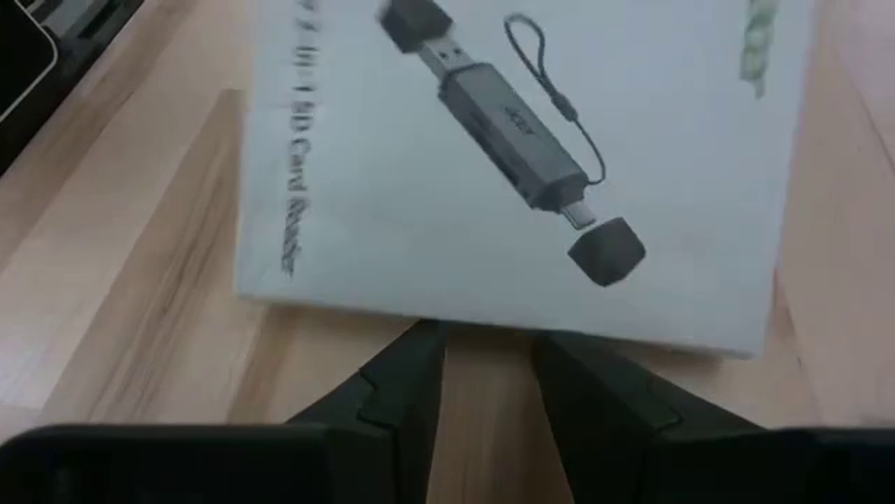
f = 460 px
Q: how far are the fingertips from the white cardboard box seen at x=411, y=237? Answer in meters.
0.034m

